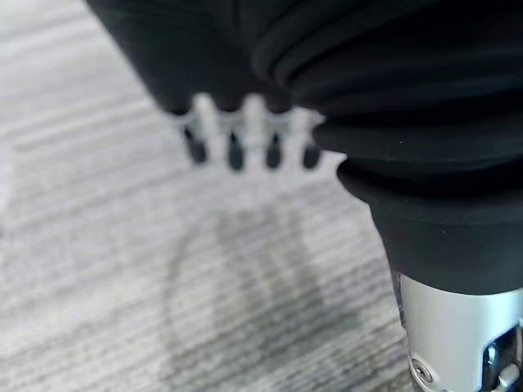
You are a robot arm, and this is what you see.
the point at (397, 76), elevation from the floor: 16.8 centimetres
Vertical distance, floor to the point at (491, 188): 15.3 centimetres
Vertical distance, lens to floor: 20.1 centimetres
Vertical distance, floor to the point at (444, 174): 15.2 centimetres
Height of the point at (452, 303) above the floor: 12.0 centimetres
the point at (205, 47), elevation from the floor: 15.5 centimetres
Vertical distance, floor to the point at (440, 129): 16.4 centimetres
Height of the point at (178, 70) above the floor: 14.7 centimetres
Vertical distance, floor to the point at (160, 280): 0.0 centimetres
